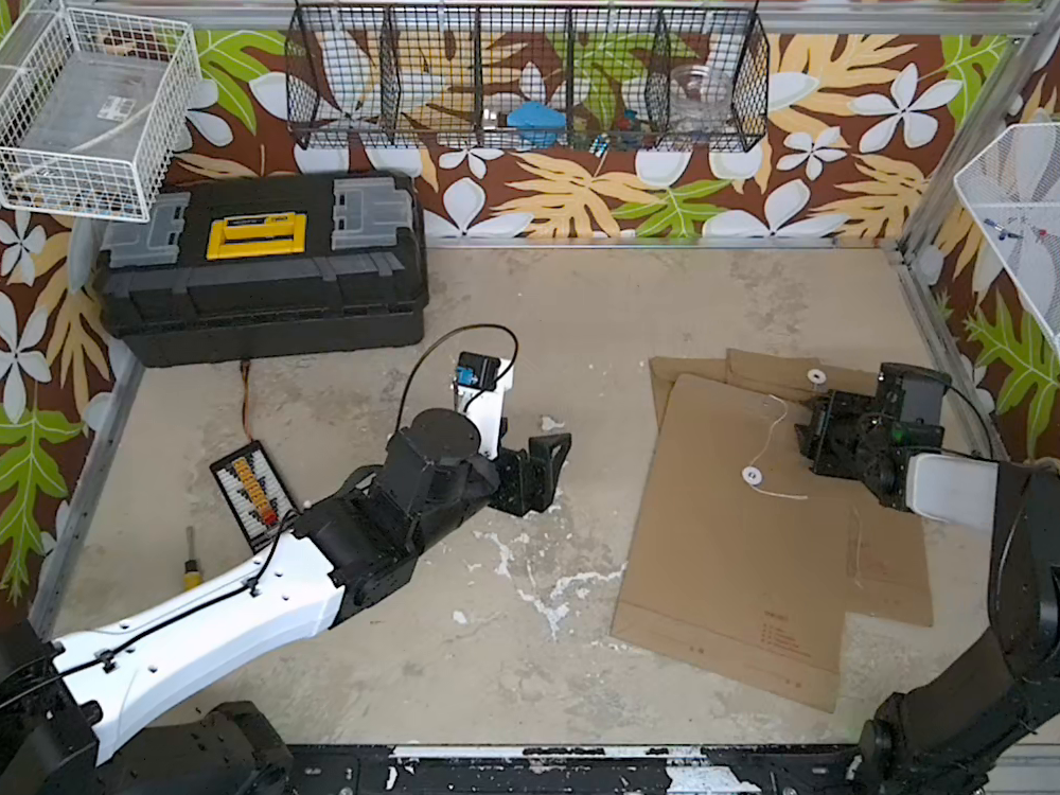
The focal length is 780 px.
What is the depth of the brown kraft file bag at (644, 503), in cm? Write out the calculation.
Physical span: about 34.0 cm
Edge pixels: (612, 632), (676, 374)
Apparent span = sqrt((676 - 612)^2 + (632 - 374)^2) = 266 px
Distance = focal length * physical span / apparent span = 780 * 34.0 / 266 = 99.7 cm
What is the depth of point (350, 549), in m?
0.580
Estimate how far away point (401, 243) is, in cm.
98.9
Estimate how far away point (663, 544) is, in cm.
92.3
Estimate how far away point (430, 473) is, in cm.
58.4
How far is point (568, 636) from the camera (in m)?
0.857
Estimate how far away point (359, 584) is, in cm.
56.7
